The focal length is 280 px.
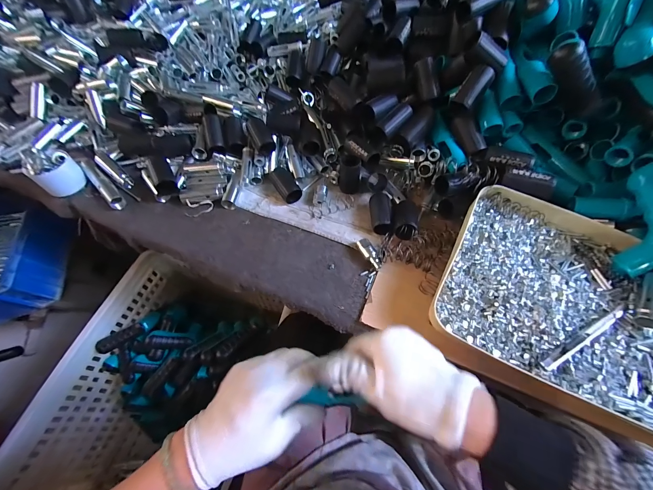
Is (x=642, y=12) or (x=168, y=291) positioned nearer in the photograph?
(x=642, y=12)

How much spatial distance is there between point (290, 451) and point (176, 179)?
1.529ft

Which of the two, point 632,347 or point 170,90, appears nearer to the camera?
point 632,347

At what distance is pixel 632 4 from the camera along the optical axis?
36.1 centimetres

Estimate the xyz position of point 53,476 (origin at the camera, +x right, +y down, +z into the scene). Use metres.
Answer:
(-0.642, 0.543, 0.664)

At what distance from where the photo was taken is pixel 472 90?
41.2 centimetres

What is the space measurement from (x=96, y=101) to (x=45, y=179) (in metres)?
0.198

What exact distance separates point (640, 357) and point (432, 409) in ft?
0.929

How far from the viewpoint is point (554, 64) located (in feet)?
1.192

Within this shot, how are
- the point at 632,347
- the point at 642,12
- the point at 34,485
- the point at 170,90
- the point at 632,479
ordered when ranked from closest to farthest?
the point at 632,479
the point at 632,347
the point at 642,12
the point at 170,90
the point at 34,485

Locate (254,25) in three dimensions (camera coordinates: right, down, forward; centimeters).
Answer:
(-16.1, -48.9, 63.2)

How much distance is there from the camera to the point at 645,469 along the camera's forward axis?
0.190m

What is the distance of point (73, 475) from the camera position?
708mm

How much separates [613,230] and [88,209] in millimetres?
805

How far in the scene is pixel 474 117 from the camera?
0.438 m

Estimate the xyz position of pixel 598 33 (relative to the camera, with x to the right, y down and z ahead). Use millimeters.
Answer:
(373, -290, 387)

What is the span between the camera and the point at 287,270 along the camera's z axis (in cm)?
41.5

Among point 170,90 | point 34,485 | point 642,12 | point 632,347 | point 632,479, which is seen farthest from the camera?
point 34,485

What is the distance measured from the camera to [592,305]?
0.336m

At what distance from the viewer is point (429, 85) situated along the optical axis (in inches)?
18.09

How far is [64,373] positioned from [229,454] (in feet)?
2.081

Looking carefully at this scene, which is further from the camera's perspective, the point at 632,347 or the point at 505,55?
the point at 505,55

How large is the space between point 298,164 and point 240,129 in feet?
0.431
